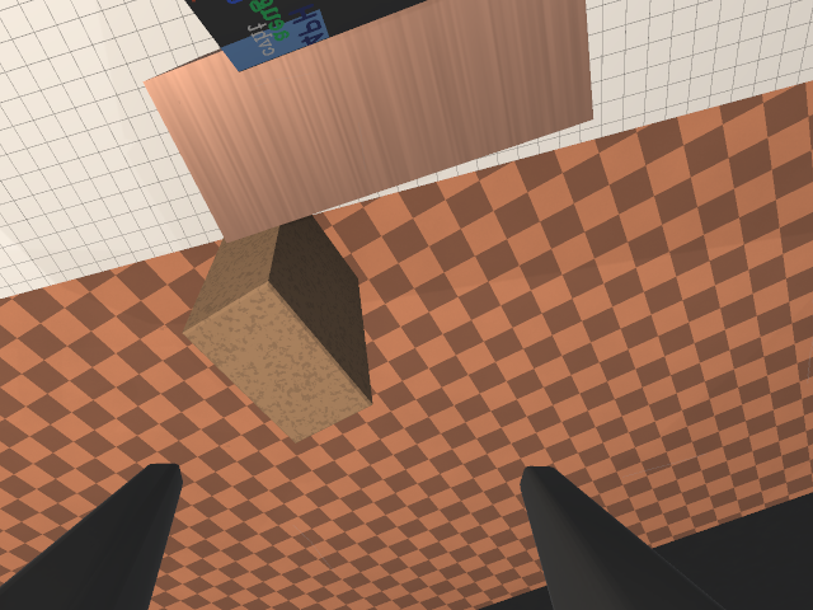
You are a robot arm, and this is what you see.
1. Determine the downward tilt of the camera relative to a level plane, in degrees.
57 degrees.
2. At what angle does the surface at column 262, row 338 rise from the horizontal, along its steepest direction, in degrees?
0 degrees.
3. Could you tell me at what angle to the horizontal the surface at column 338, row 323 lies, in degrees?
90 degrees.
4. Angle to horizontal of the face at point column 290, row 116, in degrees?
0 degrees.
